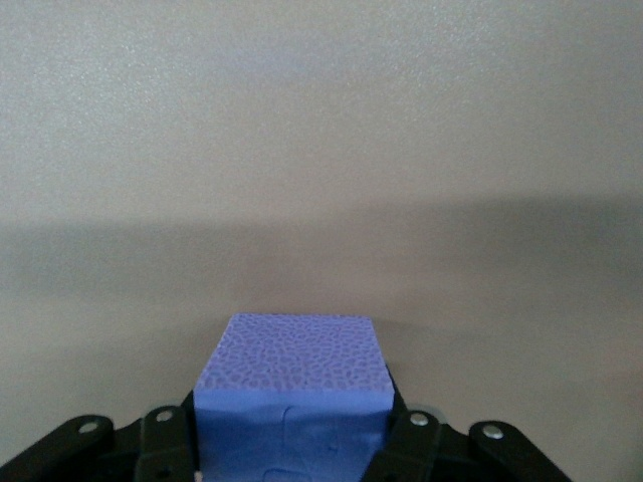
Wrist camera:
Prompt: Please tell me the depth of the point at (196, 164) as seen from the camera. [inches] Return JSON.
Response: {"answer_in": 5.9}

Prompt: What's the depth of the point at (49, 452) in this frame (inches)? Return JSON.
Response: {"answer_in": 3.7}

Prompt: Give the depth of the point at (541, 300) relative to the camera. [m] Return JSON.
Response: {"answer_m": 0.165}

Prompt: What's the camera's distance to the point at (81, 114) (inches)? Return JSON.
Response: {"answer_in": 5.7}

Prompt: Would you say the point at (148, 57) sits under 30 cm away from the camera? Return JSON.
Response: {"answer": true}

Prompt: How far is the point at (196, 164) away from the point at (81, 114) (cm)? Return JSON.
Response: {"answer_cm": 4.6}

